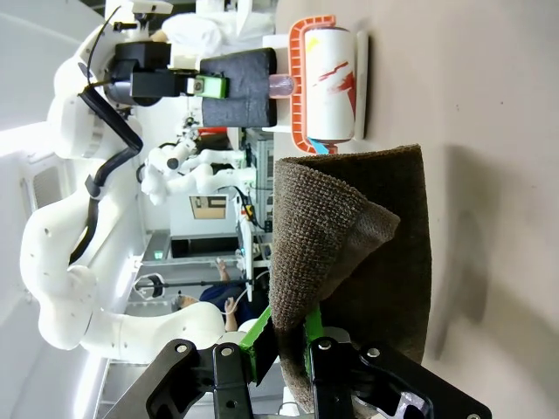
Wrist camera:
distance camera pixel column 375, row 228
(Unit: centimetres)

11.6 cm

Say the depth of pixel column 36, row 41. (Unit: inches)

72.5 in

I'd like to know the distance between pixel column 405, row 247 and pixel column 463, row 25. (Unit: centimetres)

14.1 cm

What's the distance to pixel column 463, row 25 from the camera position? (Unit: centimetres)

14.5 cm

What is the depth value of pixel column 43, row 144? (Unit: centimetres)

220.5 cm

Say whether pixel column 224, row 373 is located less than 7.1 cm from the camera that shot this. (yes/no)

no

